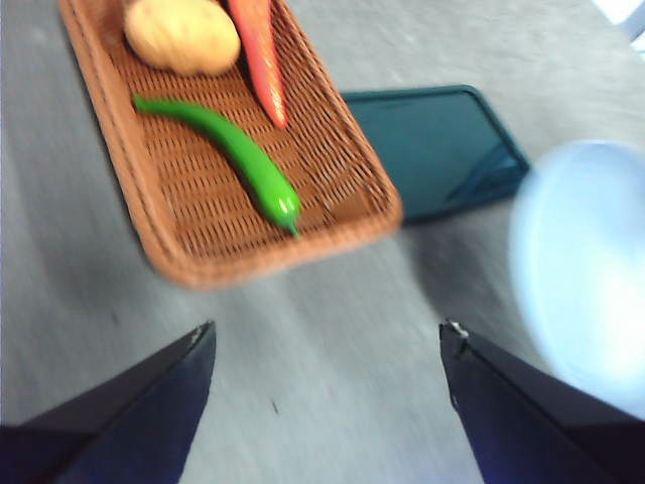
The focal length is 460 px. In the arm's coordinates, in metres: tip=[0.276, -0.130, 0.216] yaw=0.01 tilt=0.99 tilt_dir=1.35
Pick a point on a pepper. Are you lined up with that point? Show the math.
Pepper: at (252, 163)
Where the gripper would land if lowered straight down: (225, 454)
Gap right in the image ≈ -0.012 m (as if seen from straight overhead; perspective puts the point's pixel right of the landing spot)
Gap up in the image ≈ 0.201 m
Image right, in the arm's axes = (cos(yaw), sin(yaw)) = (cos(0.01), sin(0.01)) = (1.000, 0.010)
Image up, in the arm's axes = (-sin(yaw), cos(yaw)) = (-0.010, 1.000)
Move = gap right * image right + gap up * image up = -0.012 * (1.000, 0.010) + 0.201 * (-0.010, 1.000) = (-0.014, 0.201) m
Goal = tip + move = (0.276, -0.130) + (-0.014, 0.201) = (0.262, 0.071) m
Distance to move = sqrt((-0.014)^2 + 0.201^2) = 0.201 m
Lined up (within 0.02 m)? 0.201 >= 0.02, so no
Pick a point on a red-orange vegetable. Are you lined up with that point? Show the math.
Red-orange vegetable: at (259, 62)
Where the gripper would land if lowered straight down: (225, 454)
Gap right in the image ≈ -0.018 m (as if seen from straight overhead; perspective puts the point's pixel right of the landing spot)
Gap up in the image ≈ 0.305 m
Image right, in the arm's axes = (cos(yaw), sin(yaw)) = (cos(0.01), sin(0.01)) = (1.000, 0.010)
Image up, in the arm's axes = (-sin(yaw), cos(yaw)) = (-0.010, 1.000)
Move = gap right * image right + gap up * image up = -0.018 * (1.000, 0.010) + 0.305 * (-0.010, 1.000) = (-0.021, 0.305) m
Goal = tip + move = (0.276, -0.130) + (-0.021, 0.305) = (0.255, 0.175) m
Distance to move = sqrt((-0.021)^2 + 0.305^2) = 0.306 m
Lined up (within 0.02 m)? 0.306 >= 0.02, so no
